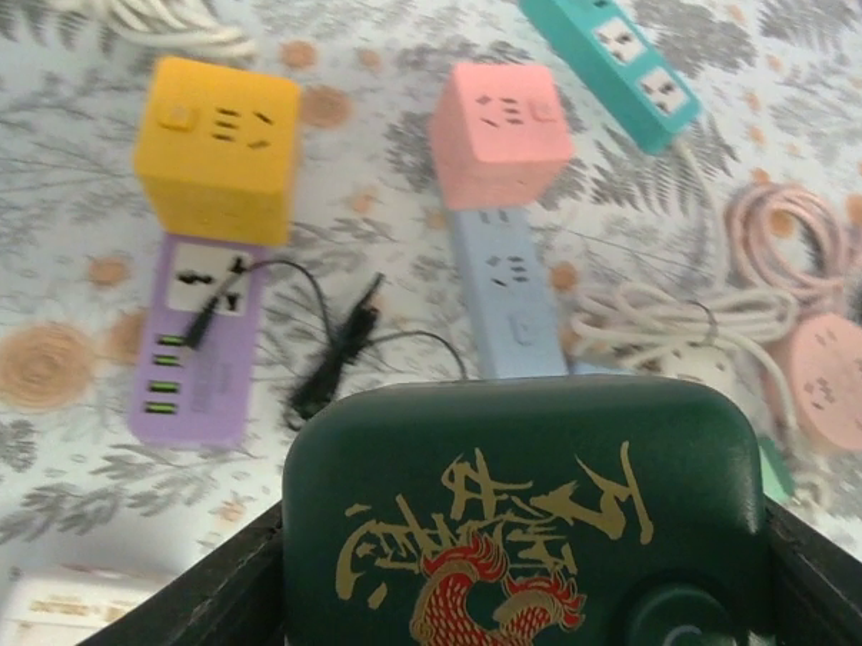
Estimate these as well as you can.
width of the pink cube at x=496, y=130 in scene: 7.9 centimeters
